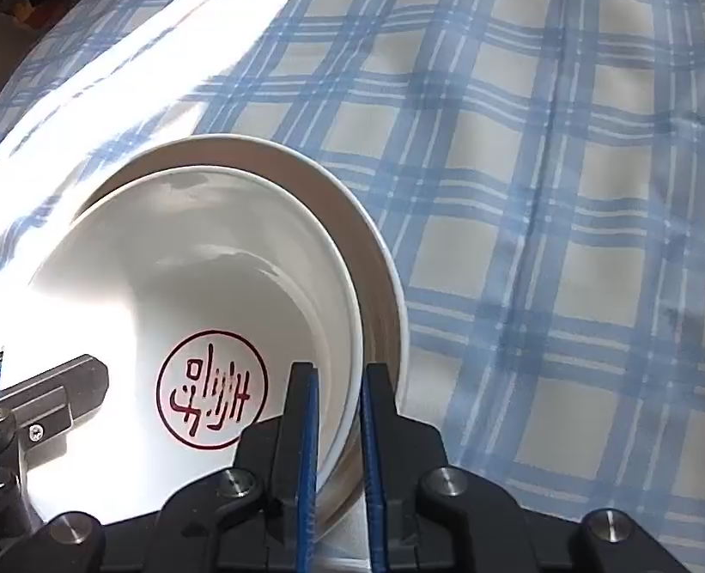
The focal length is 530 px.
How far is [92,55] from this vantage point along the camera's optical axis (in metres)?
0.350

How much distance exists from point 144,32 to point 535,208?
31.4 centimetres

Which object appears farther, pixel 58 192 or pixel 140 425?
pixel 58 192

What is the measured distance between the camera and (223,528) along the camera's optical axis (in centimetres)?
7.5

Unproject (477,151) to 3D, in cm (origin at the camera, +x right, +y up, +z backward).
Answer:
(5.1, 5.4, -20.8)

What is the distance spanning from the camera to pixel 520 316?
177 millimetres

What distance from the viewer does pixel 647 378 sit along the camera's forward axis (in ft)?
0.508

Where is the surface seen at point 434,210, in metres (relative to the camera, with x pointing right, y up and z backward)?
(0.032, 0.029, -0.203)

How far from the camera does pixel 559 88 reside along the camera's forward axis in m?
0.213

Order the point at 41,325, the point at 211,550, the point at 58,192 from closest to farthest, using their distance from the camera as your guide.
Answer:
1. the point at 211,550
2. the point at 41,325
3. the point at 58,192

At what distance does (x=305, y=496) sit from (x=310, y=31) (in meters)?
0.265

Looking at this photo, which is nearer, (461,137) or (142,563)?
(142,563)

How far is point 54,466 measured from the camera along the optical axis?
0.135 meters

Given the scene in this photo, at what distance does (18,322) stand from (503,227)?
0.172 m

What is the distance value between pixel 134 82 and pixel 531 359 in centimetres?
29.6

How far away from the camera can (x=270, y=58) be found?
27.7cm

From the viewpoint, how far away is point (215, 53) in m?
0.296

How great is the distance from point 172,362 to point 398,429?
101mm

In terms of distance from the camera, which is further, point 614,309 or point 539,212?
point 539,212

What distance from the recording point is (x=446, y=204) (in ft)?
0.663

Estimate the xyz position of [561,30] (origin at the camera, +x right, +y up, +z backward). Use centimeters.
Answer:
(10.5, 12.5, -22.7)

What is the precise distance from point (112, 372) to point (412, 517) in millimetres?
127

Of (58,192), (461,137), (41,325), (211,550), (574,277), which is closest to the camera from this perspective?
(211,550)
